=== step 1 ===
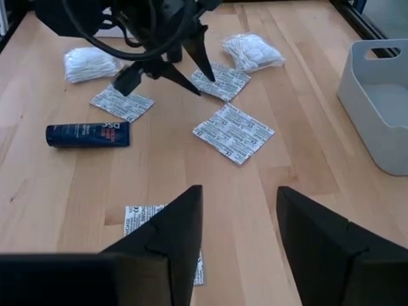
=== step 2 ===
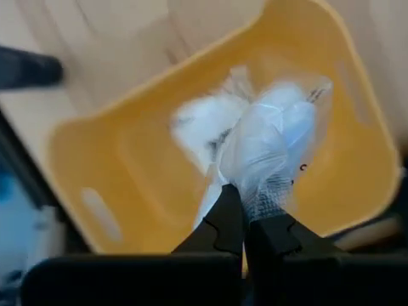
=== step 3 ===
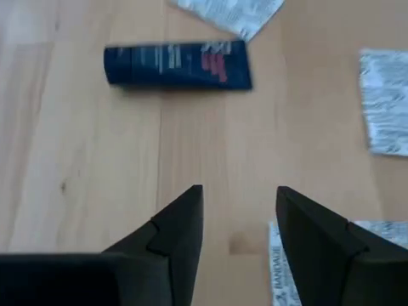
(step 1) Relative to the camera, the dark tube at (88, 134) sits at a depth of 14.7 inches.
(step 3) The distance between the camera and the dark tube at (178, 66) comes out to 7.6 inches.
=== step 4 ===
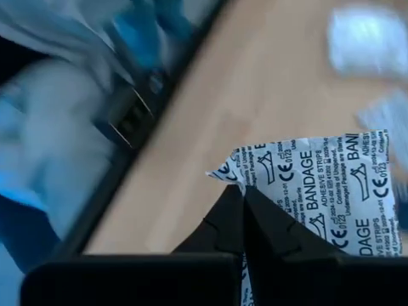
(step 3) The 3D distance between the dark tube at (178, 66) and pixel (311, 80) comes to 3.8 inches.
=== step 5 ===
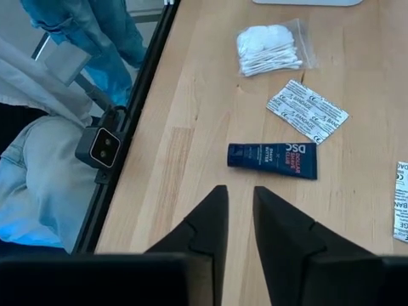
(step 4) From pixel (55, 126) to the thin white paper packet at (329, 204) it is 15.9 inches.
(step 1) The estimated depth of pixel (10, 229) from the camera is 12.2 inches.
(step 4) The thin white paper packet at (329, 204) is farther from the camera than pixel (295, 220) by 1.0 inches.
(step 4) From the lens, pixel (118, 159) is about 11.5 inches away.
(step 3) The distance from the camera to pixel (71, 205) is 7.3 inches.
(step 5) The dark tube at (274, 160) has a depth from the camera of 12.2 inches.
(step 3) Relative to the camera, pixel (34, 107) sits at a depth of 8.5 inches.
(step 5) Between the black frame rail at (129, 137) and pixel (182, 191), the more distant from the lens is the black frame rail at (129, 137).
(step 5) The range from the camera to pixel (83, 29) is 41.4 inches.
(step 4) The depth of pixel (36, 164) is 15.8 inches.
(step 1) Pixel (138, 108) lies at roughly 16.8 inches from the camera.
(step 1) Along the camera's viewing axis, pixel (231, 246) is 11.5 inches out.
